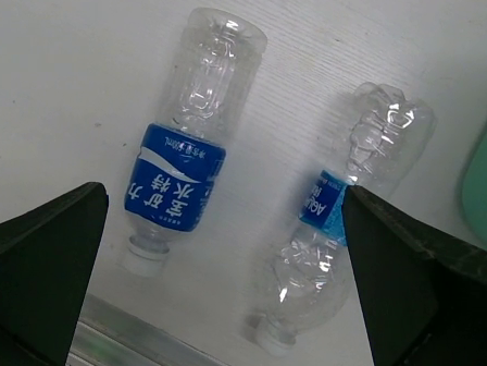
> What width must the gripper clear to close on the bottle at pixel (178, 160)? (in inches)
It measures about 2.4 inches.
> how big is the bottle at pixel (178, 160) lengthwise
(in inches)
Estimated 8.7 inches.
